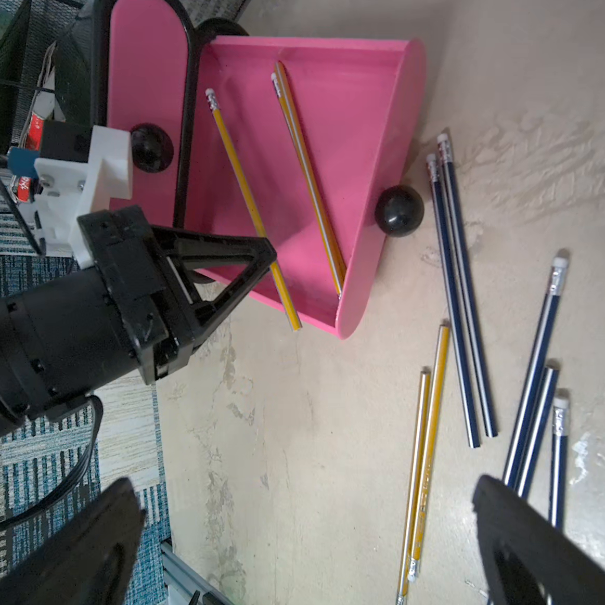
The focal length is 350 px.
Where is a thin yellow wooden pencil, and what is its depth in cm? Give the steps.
Position in the image: (445, 329)
Edge pixels: (411, 580), (445, 323)
Span in the image = √((445 - 411)² + (580 - 323)²) = 259 px
Actual span ≈ 19.4 cm
Depth = focal length · actual span / span in the image = 350 · 19.4 / 259 = 26.2 cm
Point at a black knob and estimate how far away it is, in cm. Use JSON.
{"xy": [150, 141], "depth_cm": 24.9}
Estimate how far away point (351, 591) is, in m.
0.33
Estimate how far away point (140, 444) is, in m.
0.76
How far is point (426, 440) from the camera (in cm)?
26.2
